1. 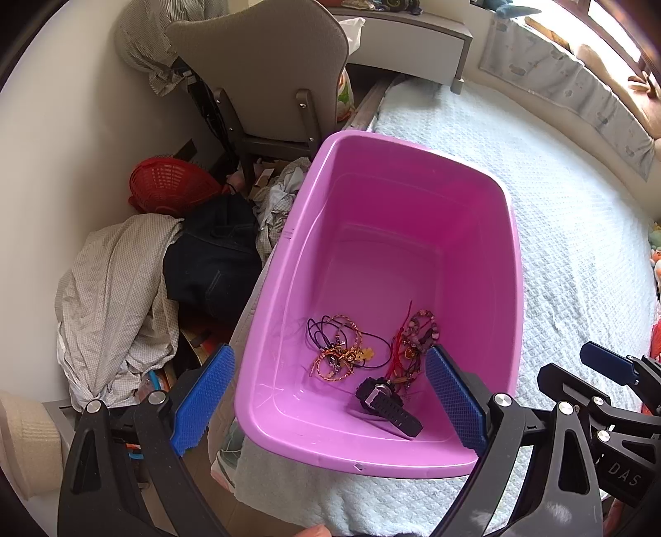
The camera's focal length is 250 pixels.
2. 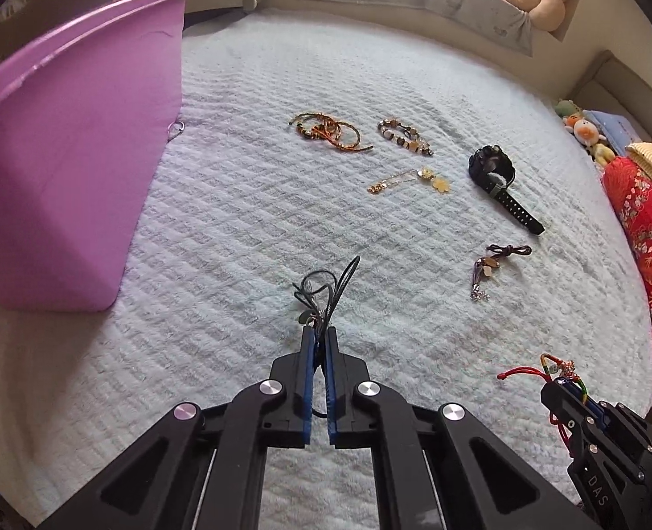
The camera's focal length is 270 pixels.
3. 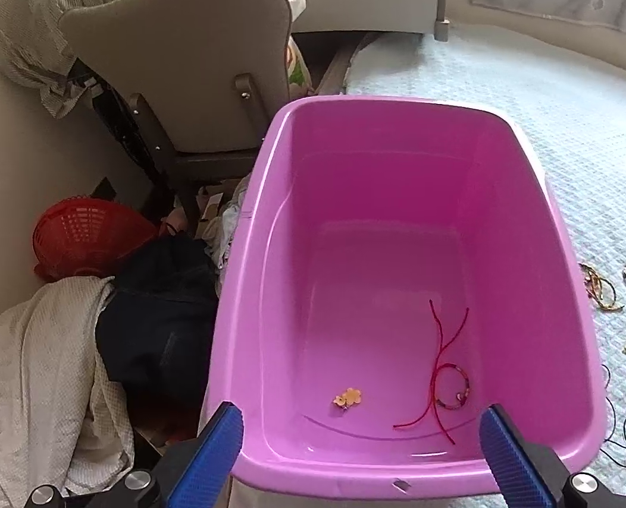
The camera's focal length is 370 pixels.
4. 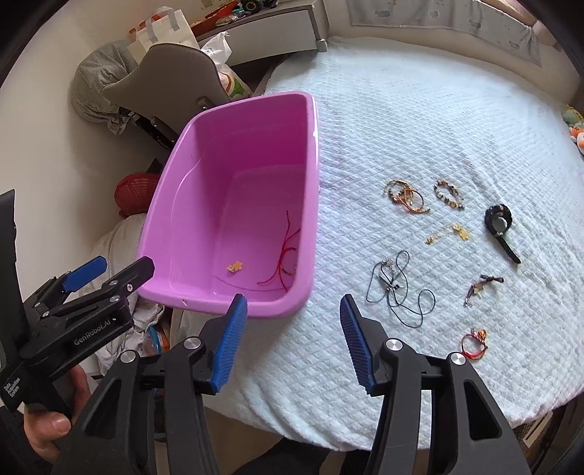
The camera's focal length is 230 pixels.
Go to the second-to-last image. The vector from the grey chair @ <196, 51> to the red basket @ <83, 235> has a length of 48.0 cm.
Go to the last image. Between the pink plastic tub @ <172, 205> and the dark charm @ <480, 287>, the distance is 57.2 cm.
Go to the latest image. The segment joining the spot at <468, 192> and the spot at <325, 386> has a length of 49.1 cm.
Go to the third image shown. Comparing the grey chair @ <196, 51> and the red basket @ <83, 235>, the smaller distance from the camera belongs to the grey chair.
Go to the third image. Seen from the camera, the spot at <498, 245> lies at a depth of 35.5 cm.
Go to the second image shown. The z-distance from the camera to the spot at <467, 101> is 45.0 cm.
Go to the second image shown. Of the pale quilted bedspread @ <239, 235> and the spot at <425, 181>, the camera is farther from the spot at <425, 181>.
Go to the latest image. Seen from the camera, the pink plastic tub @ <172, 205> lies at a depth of 33.8 cm.
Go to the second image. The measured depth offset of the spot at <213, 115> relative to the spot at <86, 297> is 15.4 cm.
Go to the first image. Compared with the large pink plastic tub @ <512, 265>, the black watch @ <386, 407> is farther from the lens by 4.2 cm.
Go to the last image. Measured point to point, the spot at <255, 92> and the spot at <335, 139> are 45.0 cm apart.
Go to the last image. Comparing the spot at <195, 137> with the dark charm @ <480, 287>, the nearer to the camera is the dark charm @ <480, 287>.
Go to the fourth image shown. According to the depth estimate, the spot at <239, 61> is 66.9 cm from the camera.
